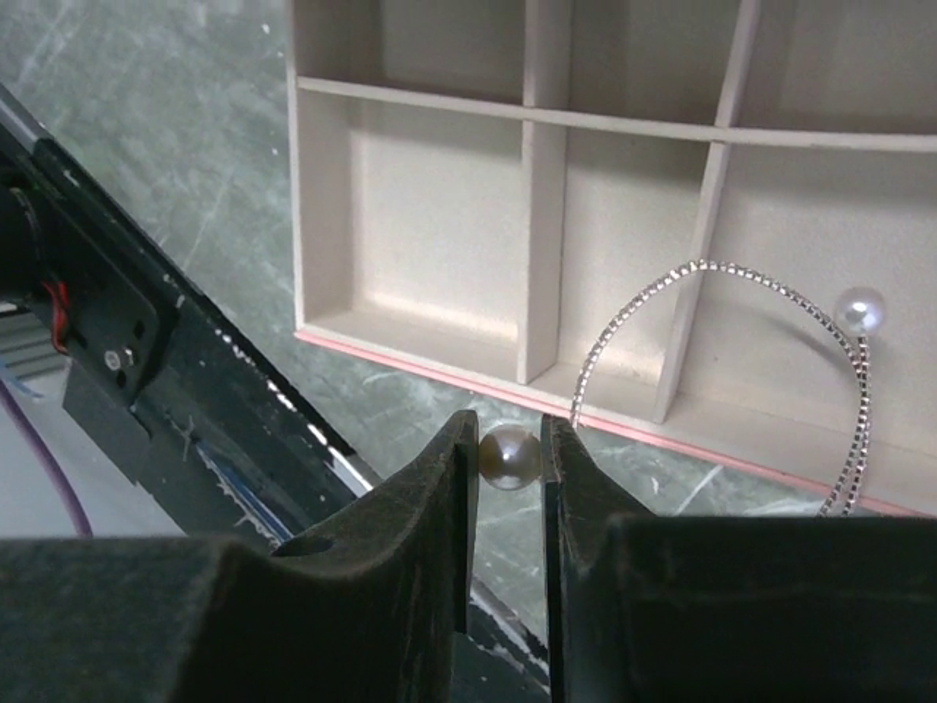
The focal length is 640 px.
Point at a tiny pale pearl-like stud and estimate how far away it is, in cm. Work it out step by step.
Pixel: (511, 462)
Opposite edges: (510, 423), (510, 489)
Apparent size = 489 - 423 = 66 px
Real size ≈ 1.5 cm
Depth = focal length * real size / apparent size = 640 * 1.5 / 66 = 14.5 cm
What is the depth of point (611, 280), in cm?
19.8
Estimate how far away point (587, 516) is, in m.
0.08
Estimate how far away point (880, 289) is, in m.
0.17
